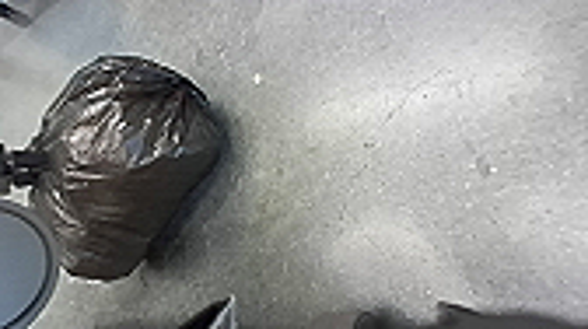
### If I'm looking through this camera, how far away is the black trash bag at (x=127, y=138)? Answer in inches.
Roughly 16.4 in

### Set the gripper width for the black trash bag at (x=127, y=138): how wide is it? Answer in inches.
Roughly 8.9 in

